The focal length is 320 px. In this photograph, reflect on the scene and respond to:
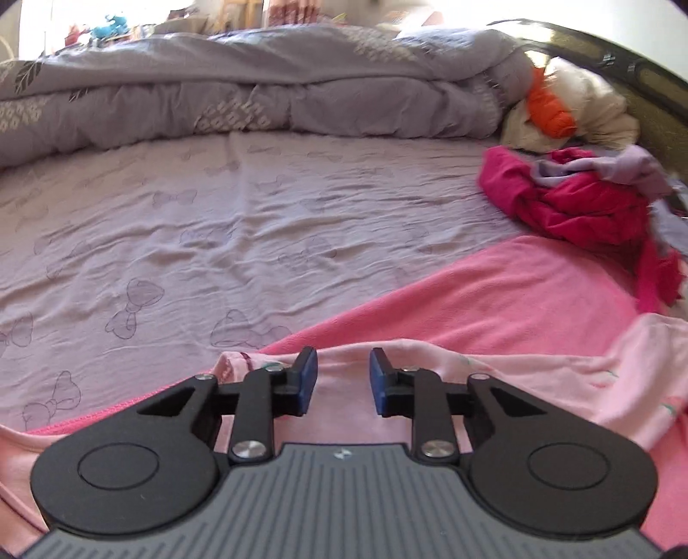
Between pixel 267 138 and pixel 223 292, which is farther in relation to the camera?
pixel 267 138

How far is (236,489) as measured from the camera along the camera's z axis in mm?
49

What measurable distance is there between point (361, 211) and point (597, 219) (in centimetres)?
31.9

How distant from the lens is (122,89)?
37.8cm

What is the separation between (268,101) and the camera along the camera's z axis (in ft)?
1.663

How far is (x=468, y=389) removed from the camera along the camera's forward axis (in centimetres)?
9.0

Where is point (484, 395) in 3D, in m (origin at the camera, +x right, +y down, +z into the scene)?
(0.038, 0.032, 0.079)

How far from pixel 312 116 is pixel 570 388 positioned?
57.6 cm

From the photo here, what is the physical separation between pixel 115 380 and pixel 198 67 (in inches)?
20.93

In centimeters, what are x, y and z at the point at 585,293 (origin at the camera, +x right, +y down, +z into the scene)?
(29.0, 1.8, 30.9)

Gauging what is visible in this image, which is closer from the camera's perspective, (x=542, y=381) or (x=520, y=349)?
(x=542, y=381)

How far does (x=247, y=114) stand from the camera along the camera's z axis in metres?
0.499

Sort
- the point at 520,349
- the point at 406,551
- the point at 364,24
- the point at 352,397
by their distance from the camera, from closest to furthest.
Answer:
the point at 406,551
the point at 352,397
the point at 520,349
the point at 364,24

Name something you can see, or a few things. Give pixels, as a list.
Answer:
- dark curved headboard [645,99]

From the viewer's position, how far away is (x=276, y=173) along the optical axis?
0.405 metres

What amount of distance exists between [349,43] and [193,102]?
349mm

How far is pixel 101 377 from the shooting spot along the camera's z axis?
0.154 m

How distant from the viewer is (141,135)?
0.433 m
